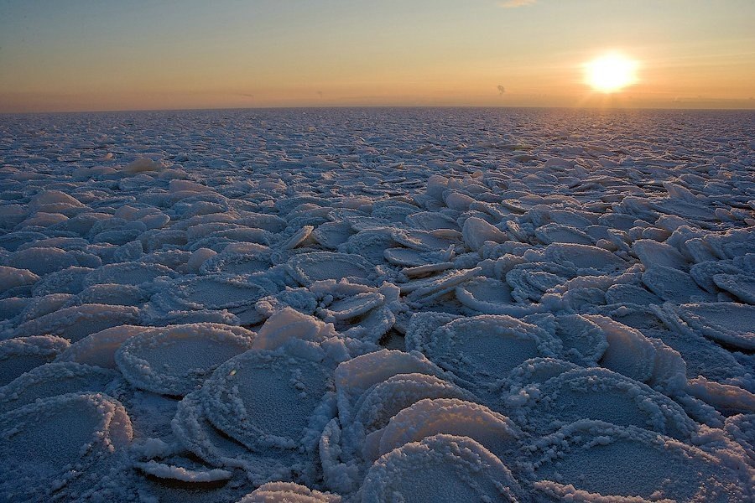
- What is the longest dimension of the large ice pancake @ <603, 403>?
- 0.60 m.
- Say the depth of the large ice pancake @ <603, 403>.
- 1.93 m.
